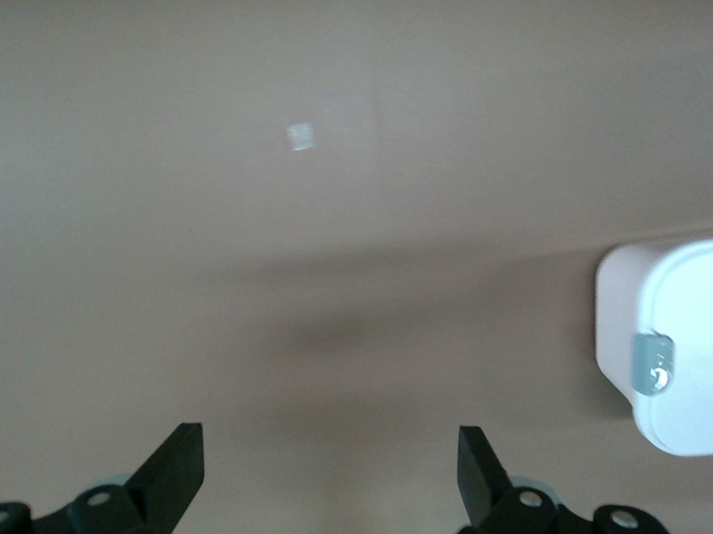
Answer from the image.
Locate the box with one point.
663,346
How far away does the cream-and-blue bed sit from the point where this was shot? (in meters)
not visible
